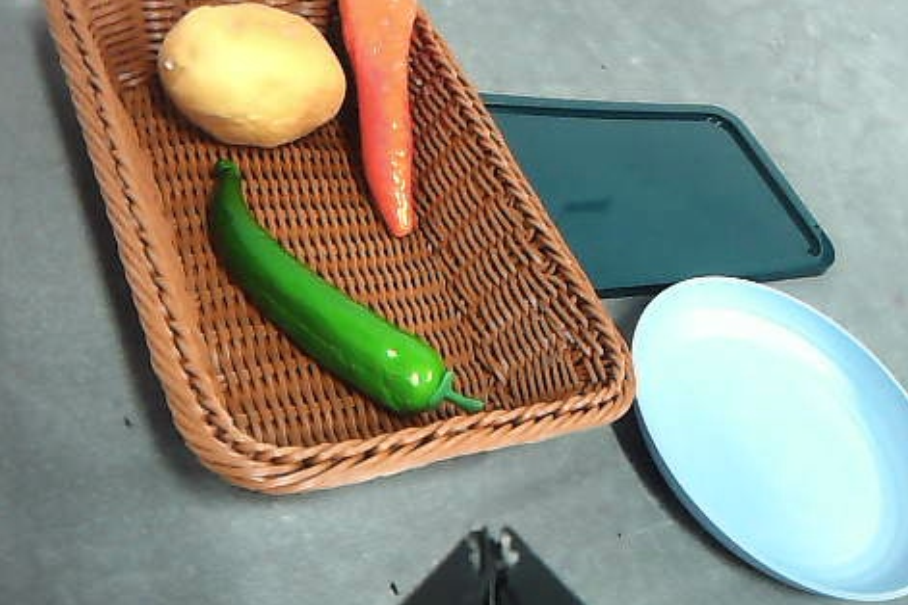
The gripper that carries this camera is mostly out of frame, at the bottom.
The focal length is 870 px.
[request] Should the hand be moved left or right to match up with the wicker basket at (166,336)?
[reply] left
[request] What's the camera's distance to the wicker basket?
[reply] 0.308 m
[request] How far would my fingertips travel in a straight line to get to the tan potato?
[reply] 0.335 m
[request] Where does the green pepper sit laterally compared with the fingertips?
[reply] left 0.071 m
[request] fingertips—the orange carrot distance?
[reply] 0.359 m
[request] how far is the green pepper in front of gripper along the direction its pointing
[reply] 0.239 m
